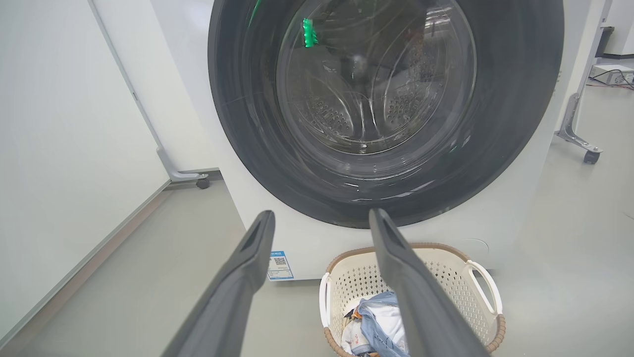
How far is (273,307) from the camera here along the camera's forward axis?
567 millimetres

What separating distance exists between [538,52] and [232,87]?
0.39m

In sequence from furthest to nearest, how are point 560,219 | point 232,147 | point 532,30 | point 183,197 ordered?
point 183,197 > point 560,219 > point 232,147 > point 532,30

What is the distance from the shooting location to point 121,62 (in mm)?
892

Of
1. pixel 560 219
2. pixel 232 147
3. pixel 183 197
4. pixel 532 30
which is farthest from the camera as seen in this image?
pixel 183 197

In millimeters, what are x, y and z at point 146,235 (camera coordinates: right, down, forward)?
(-629, 240, 882)

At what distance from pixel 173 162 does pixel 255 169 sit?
915 mm

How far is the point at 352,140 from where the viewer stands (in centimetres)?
44.1

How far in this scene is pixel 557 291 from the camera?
1.646 feet

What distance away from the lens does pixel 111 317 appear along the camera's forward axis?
23.88 inches

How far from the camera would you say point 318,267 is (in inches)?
22.13

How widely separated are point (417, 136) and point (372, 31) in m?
0.17

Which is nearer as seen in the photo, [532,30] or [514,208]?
[532,30]

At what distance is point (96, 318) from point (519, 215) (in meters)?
1.02

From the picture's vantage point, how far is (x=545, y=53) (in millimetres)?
278

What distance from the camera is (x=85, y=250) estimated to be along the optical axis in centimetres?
76.7

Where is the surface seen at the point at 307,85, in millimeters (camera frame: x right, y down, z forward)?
(-14, -138, 391)

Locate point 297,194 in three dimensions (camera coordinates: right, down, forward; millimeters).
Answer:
(-33, 40, 424)

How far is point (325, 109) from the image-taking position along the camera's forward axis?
414 mm

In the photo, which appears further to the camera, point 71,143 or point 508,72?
point 71,143

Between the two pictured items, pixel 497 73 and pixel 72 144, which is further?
pixel 72 144

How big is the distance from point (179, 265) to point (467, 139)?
817 millimetres

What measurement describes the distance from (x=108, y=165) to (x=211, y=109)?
2.499ft
